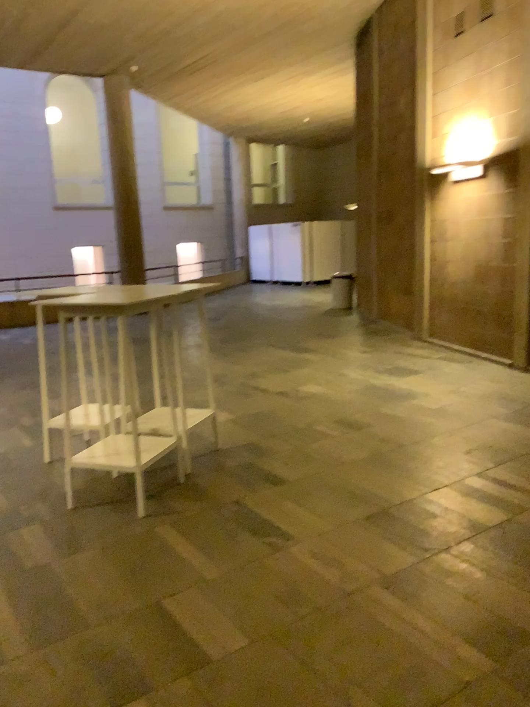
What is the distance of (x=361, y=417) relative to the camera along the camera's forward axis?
473cm

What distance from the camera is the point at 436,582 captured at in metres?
2.46

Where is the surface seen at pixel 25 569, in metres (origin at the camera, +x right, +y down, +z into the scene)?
(-1.10, 1.03, 2.71)

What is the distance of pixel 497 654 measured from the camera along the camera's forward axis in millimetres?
2041

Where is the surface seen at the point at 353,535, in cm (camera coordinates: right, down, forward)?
(44, 94, 289)

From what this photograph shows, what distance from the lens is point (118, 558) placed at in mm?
2764

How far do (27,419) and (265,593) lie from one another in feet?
10.5

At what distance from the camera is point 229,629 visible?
7.29 feet

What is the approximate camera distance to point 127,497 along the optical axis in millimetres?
3447

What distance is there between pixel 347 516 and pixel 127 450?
4.33 feet

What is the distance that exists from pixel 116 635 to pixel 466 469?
2.33 meters

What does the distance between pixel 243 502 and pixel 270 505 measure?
6.4 inches

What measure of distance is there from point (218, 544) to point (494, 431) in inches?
95.4

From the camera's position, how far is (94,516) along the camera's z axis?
320 centimetres

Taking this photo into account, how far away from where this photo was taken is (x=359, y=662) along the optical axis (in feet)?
6.65

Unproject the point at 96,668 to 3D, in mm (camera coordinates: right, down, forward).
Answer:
(-582, 1122, 2037)

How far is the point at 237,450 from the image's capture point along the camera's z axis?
4.13m
